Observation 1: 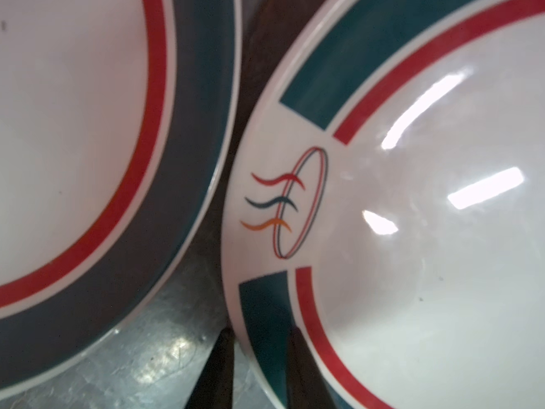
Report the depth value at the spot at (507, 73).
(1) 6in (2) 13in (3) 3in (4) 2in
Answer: (3) 3in
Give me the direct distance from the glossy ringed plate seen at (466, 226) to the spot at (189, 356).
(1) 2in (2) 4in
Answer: (2) 4in
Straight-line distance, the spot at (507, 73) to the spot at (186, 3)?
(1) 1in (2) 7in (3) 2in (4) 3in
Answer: (4) 3in
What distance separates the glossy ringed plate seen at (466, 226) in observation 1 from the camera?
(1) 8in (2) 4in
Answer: (2) 4in
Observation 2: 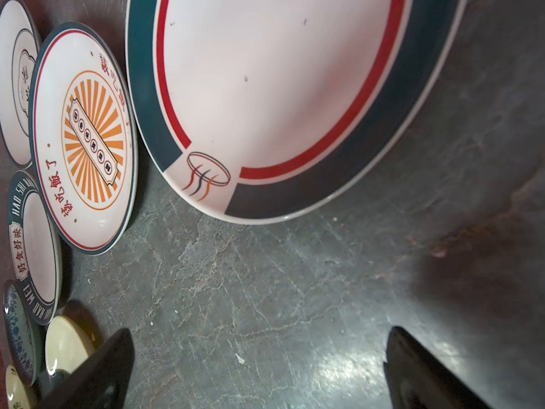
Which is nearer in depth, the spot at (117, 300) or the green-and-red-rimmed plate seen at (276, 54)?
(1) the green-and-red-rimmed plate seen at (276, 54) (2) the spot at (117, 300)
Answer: (1) the green-and-red-rimmed plate seen at (276, 54)
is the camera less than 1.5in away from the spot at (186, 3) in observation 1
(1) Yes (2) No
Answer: (2) No
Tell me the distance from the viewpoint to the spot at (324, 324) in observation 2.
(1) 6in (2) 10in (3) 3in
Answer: (1) 6in
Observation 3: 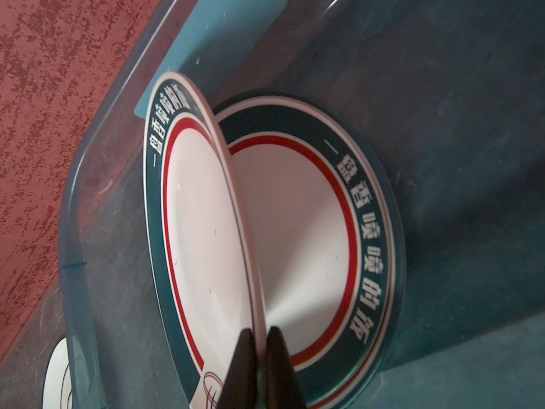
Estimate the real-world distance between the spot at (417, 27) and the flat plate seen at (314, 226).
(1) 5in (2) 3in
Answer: (1) 5in
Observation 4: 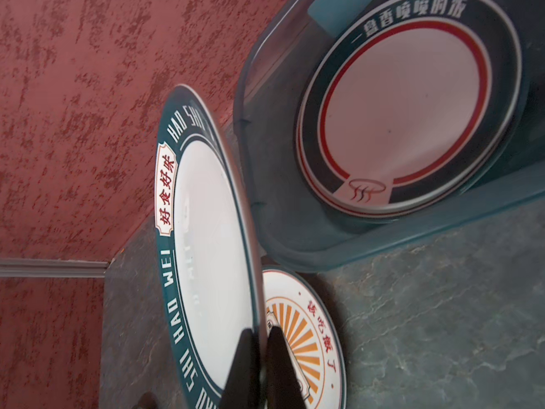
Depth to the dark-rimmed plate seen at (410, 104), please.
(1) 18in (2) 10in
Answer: (2) 10in
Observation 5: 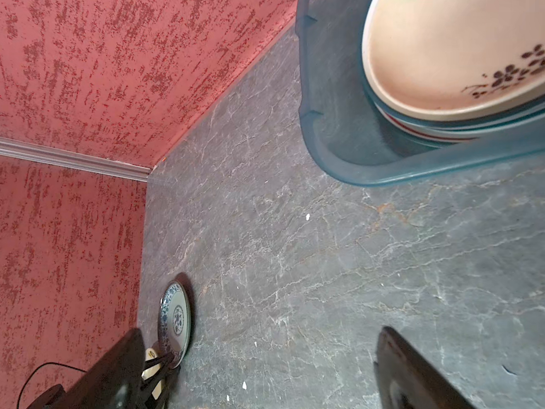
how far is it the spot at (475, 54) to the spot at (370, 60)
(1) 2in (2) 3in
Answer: (2) 3in
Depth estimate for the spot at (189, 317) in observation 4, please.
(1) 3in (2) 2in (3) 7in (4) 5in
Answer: (3) 7in
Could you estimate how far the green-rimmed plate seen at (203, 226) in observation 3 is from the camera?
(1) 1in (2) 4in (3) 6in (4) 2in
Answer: (3) 6in
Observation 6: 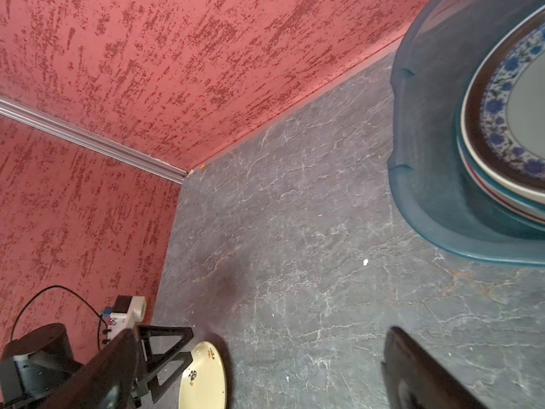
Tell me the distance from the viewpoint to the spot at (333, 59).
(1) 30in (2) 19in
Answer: (2) 19in
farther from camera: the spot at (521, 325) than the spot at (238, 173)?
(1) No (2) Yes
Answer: (1) No
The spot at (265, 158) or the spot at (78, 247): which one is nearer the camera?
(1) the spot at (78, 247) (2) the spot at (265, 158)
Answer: (2) the spot at (265, 158)
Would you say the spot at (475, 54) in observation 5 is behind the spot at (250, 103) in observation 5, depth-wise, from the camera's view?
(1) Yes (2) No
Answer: (2) No
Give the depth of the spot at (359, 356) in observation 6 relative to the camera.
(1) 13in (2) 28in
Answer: (1) 13in
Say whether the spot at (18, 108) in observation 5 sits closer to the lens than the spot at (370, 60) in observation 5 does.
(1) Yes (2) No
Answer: (2) No
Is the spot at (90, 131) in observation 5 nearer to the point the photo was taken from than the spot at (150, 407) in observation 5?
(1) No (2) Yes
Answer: (1) No
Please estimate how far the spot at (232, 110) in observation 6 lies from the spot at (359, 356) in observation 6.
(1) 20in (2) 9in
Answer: (1) 20in
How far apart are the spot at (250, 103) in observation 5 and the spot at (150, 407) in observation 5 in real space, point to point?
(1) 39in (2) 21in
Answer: (2) 21in
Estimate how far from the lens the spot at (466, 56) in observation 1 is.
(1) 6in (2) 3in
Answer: (2) 3in
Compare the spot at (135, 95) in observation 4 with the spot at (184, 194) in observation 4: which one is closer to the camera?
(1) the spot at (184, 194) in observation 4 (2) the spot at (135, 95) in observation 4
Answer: (1) the spot at (184, 194) in observation 4
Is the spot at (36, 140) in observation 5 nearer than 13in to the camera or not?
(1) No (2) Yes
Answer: (1) No
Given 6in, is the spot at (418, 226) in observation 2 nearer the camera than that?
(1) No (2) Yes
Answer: (2) Yes
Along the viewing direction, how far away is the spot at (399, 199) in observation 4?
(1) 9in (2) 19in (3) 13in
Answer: (1) 9in
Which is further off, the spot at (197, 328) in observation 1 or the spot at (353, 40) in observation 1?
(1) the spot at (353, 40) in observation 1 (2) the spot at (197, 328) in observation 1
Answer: (2) the spot at (197, 328) in observation 1
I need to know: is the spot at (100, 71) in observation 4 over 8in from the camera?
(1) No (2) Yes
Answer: (2) Yes
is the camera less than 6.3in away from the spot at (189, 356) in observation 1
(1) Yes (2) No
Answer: (1) Yes
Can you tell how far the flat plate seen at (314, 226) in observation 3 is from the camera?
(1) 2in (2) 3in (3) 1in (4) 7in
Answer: (4) 7in
